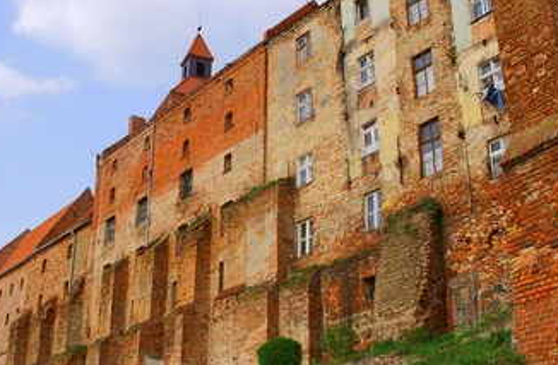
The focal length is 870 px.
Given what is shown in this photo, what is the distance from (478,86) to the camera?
2382 cm

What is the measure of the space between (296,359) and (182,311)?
24.0 feet

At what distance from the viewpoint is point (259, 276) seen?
94.7 ft

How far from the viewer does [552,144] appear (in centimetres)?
1368

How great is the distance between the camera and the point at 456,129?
24163mm

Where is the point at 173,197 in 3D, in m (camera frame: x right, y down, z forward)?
(-4.42, 0.65, 36.24)

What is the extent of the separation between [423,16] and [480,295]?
9.19 metres

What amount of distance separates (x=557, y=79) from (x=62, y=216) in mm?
40985

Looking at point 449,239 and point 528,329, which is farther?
point 449,239

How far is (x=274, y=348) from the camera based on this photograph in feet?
82.8

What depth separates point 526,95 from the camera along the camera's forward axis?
48.6ft

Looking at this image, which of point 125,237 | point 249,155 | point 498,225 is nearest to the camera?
point 498,225

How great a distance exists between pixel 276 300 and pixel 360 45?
8770 millimetres

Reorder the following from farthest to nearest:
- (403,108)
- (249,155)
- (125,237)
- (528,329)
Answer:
1. (125,237)
2. (249,155)
3. (403,108)
4. (528,329)

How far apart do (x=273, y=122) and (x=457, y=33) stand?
881 centimetres

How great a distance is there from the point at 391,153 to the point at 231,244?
7555mm

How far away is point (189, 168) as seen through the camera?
3575 centimetres

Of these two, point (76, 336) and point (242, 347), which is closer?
point (242, 347)

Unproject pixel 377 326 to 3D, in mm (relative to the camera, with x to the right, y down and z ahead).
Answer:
(2618, 3836, 23349)

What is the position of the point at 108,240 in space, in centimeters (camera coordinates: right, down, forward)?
(-799, 273, 4044)

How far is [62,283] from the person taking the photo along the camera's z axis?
44542 mm

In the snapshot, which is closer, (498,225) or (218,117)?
(498,225)

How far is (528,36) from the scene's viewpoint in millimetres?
15070
